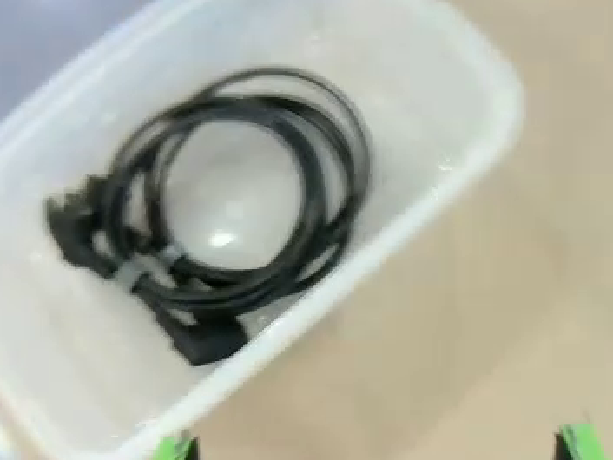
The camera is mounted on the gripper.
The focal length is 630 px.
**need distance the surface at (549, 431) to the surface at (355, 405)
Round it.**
13 centimeters

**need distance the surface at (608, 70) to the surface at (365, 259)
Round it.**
30 centimeters

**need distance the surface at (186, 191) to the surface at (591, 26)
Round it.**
36 centimeters

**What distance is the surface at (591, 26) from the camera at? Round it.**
48 centimeters

